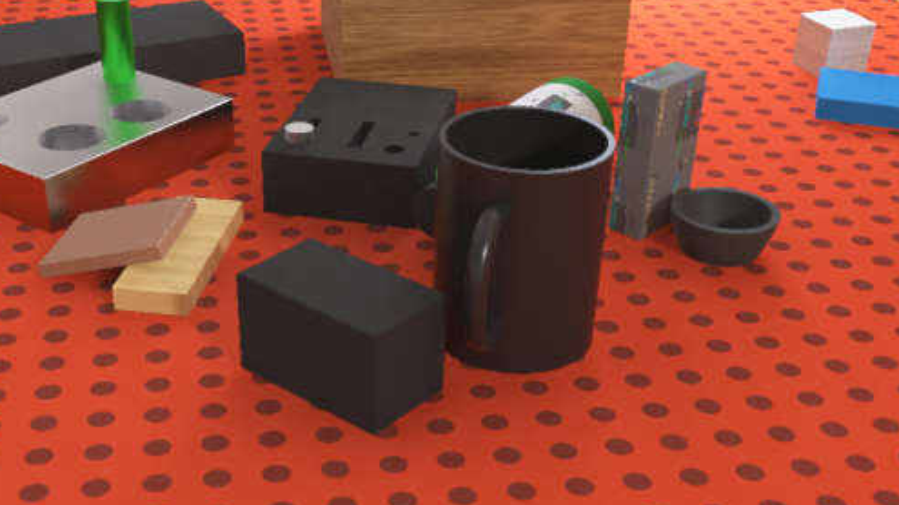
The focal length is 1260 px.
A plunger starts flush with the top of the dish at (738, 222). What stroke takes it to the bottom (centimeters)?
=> 2.2
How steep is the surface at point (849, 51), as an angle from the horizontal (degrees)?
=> 90
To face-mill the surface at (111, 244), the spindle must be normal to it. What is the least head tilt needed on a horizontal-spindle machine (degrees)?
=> 76
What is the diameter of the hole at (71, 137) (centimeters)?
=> 4.1
